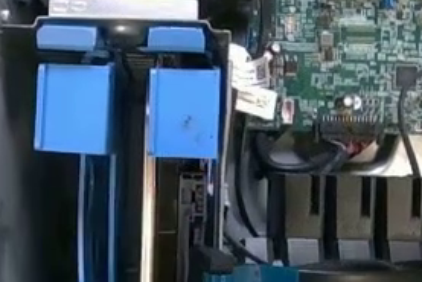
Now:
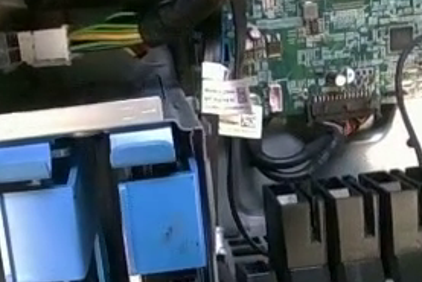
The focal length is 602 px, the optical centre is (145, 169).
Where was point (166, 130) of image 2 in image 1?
[199, 29]
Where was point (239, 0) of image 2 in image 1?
[267, 1]
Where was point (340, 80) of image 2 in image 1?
[348, 101]
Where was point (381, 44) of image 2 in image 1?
[387, 79]
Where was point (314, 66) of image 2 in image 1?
[325, 89]
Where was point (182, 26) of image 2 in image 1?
[215, 2]
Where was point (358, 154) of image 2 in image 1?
hidden
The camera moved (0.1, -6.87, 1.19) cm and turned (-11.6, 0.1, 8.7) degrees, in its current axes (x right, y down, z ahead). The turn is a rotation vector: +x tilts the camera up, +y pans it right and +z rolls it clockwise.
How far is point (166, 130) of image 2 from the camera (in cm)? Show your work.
Same point in image 1: (199, 29)
Lens distortion: small
With the camera's turn undone = (199, 29) rotated by (11.6, -0.1, -8.7) degrees = (169, -115)
Parallax in y = -115 - 130 = -245 px
Pixels from centre = -115 - 169 = -284 px
Depth = (focal length * move down - pixels from centre * move ahead) / parallax = (602 * (-6.87) - (-284) * 1.19) / (-245) = (-4135.74 - (-337.96)) / (-245) = -3797.78 / (-245) = 15.5 cm
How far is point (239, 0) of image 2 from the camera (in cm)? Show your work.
Same point in image 1: (267, 1)
Lens distortion: small
With the camera's turn undone = (267, 1) rotated by (11.6, -0.1, -8.7) degrees = (237, -158)
Parallax in y = -158 - 0 = -158 px
Pixels from centre = -158 - 169 = -327 px
Depth = (focal length * move down - pixels from centre * move ahead) / parallax = (602 * (-6.87) - (-327) * 1.19) / (-158) = (-4135.74 - (-389.13)) / (-158) = -3746.61 / (-158) = 23.7 cm
